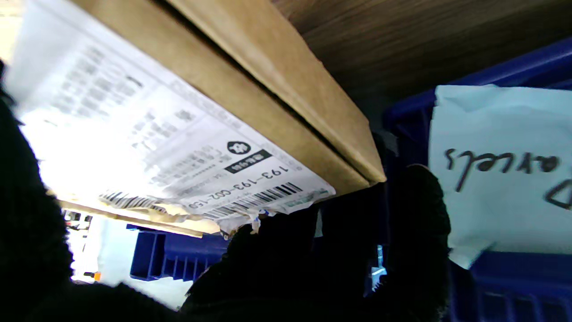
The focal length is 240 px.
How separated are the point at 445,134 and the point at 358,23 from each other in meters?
0.08

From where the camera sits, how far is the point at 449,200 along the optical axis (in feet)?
0.44

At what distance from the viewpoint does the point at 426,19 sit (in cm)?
11.9

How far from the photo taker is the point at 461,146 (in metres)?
0.14

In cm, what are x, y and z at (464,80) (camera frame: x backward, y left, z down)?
(-14.0, -11.0, -4.9)

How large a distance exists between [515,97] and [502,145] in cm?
2.6

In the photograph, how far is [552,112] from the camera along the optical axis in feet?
0.39

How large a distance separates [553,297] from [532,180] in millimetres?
54

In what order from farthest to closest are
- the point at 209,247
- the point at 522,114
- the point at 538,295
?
1. the point at 209,247
2. the point at 522,114
3. the point at 538,295

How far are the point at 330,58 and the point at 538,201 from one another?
13.2 centimetres

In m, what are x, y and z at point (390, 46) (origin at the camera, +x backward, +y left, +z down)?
(-0.137, -0.065, -0.067)

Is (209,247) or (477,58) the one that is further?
(209,247)

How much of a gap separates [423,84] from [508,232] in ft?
0.33

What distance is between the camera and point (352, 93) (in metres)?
0.18

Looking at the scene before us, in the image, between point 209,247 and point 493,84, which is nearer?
point 493,84

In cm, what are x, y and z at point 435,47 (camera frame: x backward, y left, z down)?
(-13.5, -9.0, -6.6)

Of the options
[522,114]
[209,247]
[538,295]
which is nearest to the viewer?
[538,295]

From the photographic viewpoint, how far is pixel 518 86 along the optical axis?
5.01 inches

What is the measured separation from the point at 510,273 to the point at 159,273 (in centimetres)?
22.6

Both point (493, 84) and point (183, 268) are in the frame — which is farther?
point (183, 268)

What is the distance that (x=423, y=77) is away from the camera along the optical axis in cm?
15.9

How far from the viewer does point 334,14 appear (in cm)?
12.0

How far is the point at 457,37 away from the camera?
128 millimetres
